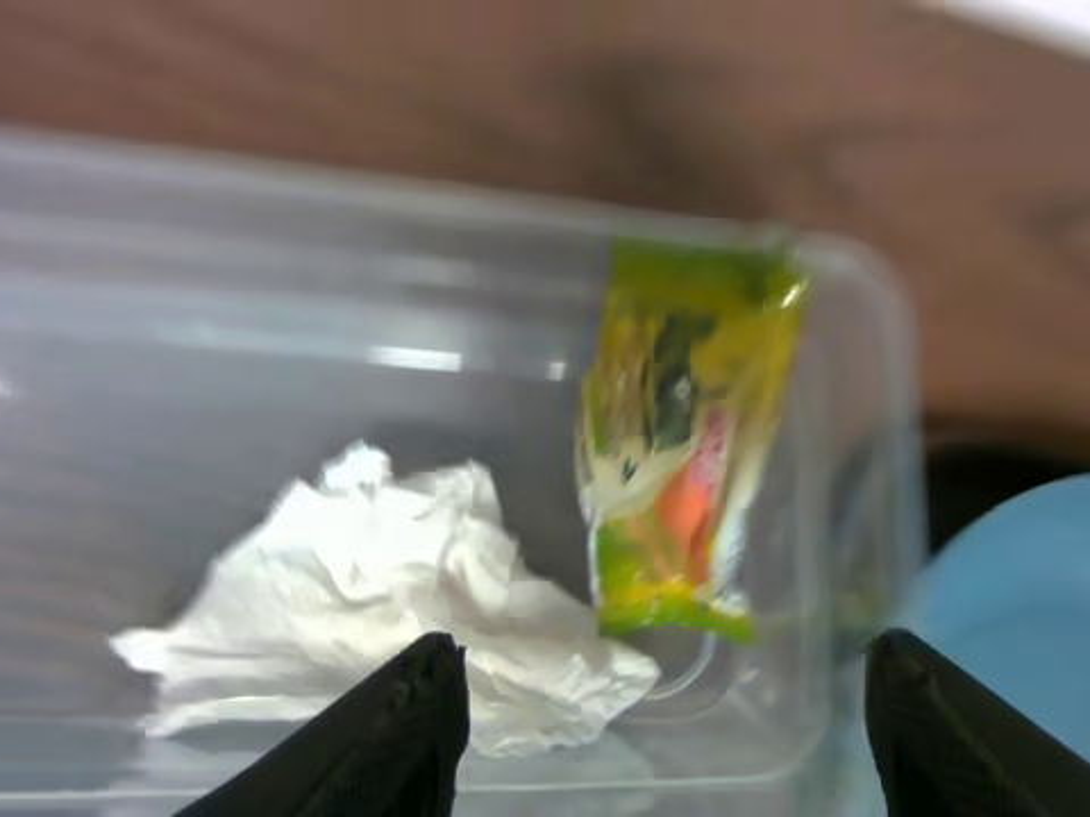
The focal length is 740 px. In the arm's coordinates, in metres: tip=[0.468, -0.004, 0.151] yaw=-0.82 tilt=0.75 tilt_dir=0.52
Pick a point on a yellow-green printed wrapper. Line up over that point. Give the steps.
Yellow-green printed wrapper: pixel (689, 432)
Spot straight below the gripper: (563, 638)
Gap right in the picture ≈ 0.026 m
Gap up in the picture ≈ 0.053 m
Picture right, in the arm's axes = (cos(yaw), sin(yaw)) = (cos(-0.82), sin(-0.82)) = (0.682, -0.731)
Picture up, in the arm's axes = (-sin(yaw), cos(yaw)) = (0.731, 0.682)
Move = gap right · picture right + gap up · picture up = 0.026 · (0.682, -0.731) + 0.053 · (0.731, 0.682) = (0.056, 0.017) m
New position = tip + move = (0.468, -0.004) + (0.056, 0.017) = (0.524, 0.013) m
Length of the move = √(0.056² + 0.017²) = 0.059 m
Lined up to begin with (within 0.02 m)? 0.059 ≥ 0.02, so no
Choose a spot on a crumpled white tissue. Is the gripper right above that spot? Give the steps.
Crumpled white tissue: pixel (384, 593)
Spot straight below the gripper: (563, 638)
Gap right in the picture ≈ -0.051 m
Gap up in the picture ≈ 0.012 m
Picture right, in the arm's axes = (cos(yaw), sin(yaw)) = (cos(-0.82), sin(-0.82)) = (0.682, -0.731)
Picture up, in the arm's axes = (-sin(yaw), cos(yaw)) = (0.731, 0.682)
Move = gap right · picture right + gap up · picture up = -0.051 · (0.682, -0.731) + 0.012 · (0.731, 0.682) = (-0.026, 0.045) m
New position = tip + move = (0.468, -0.004) + (-0.026, 0.045) = (0.442, 0.041) m
Length of the move = √((-0.026)² + 0.045²) = 0.052 m
Lined up (within 0.02 m)? 0.052 ≥ 0.02, so no
